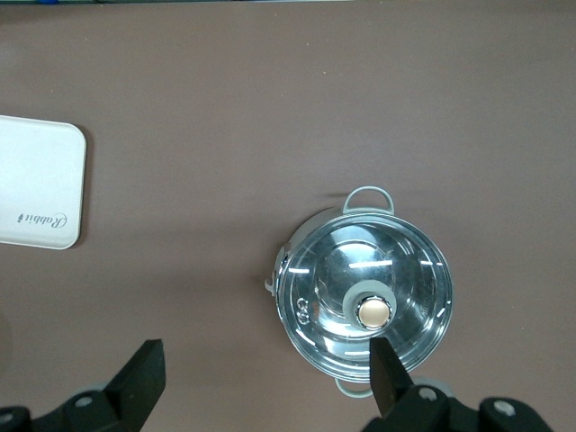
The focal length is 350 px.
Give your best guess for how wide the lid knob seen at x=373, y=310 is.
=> Best guess: 4.2 centimetres.
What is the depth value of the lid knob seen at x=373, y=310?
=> It's about 42.4 centimetres away.
